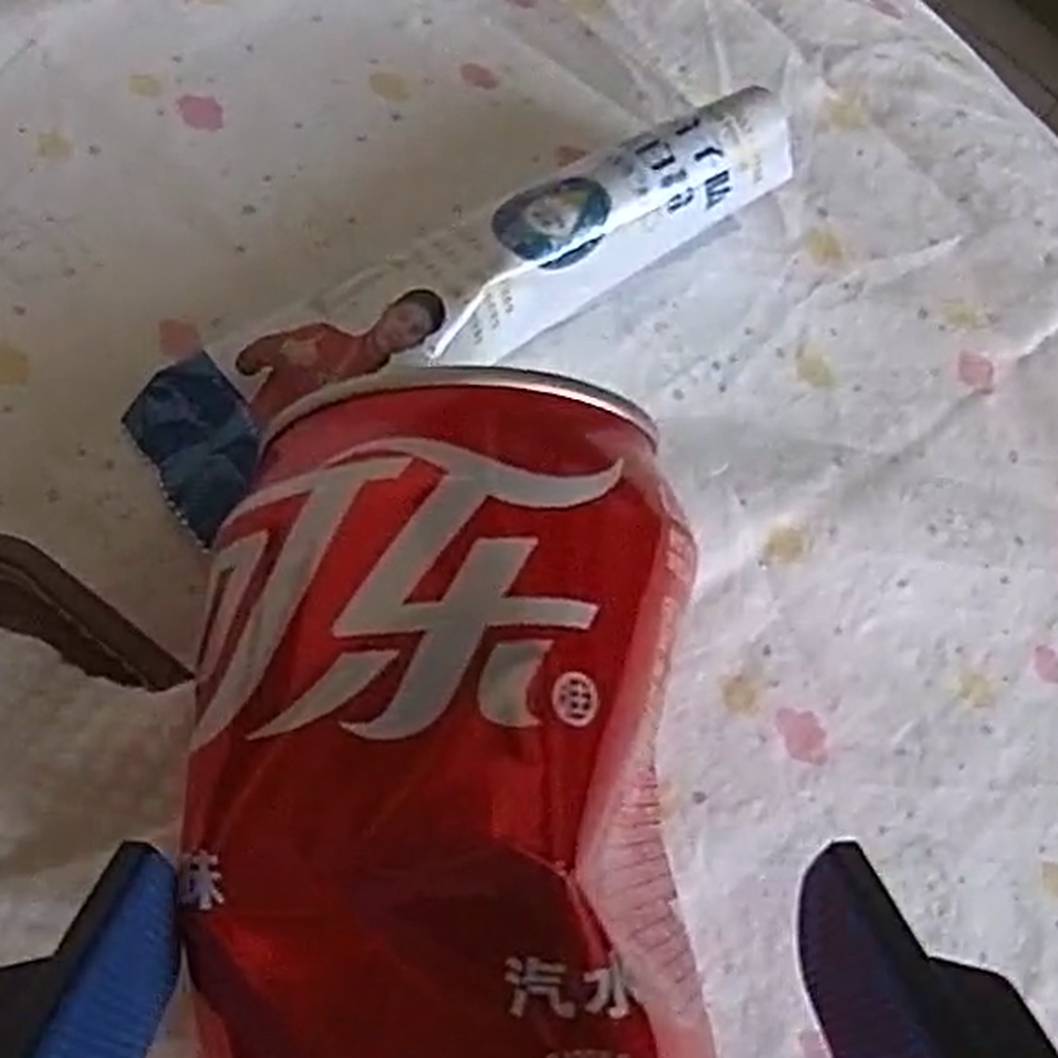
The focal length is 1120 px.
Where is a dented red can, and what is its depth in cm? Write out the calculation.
Location: (455, 849)
Edges: (180, 885), (661, 845)
Size in the image = √((661 - 180)² + (885 - 845)²) = 483 px
Physical size ≈ 5.1 cm
Depth = focal length · physical size / size in the image = 1120 · 5.1 / 483 = 11.8 cm
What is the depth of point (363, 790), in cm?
11.1
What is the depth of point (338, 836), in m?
0.110
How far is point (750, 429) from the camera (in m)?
0.202
